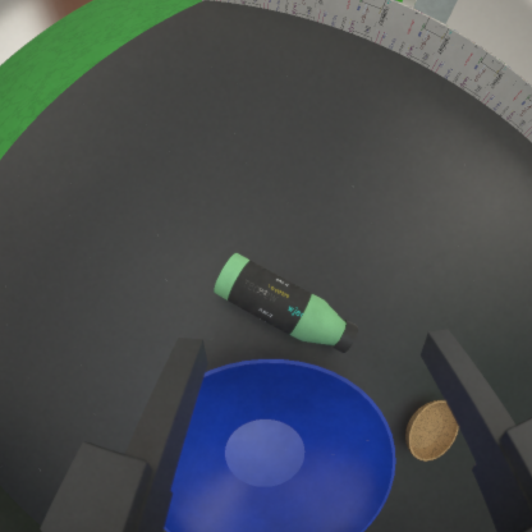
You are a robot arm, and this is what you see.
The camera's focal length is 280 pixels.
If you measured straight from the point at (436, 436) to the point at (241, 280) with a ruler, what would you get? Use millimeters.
293 mm
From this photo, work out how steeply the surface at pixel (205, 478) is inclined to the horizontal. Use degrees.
41 deg
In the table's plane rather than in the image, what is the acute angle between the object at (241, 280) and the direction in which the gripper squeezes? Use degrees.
28 deg
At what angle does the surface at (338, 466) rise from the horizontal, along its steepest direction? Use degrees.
43 deg
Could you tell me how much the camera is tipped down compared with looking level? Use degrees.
72 deg
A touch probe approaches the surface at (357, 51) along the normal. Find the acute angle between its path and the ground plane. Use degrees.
90 deg
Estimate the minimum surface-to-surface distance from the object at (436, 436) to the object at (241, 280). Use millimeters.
114 mm
